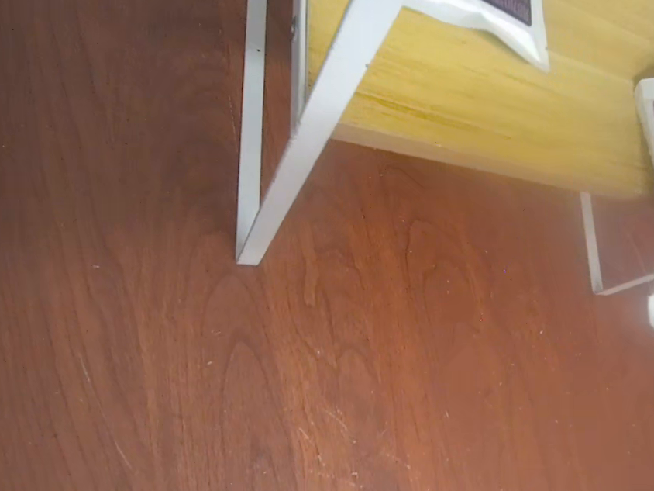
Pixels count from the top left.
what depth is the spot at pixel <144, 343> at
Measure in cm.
30.3
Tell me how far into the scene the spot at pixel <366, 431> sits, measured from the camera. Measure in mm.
320
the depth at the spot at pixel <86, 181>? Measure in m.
0.319
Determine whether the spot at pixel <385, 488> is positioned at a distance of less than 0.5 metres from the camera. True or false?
True
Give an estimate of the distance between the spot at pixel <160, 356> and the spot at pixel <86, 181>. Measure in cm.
9.6
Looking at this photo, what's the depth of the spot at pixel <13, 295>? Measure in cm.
29.6
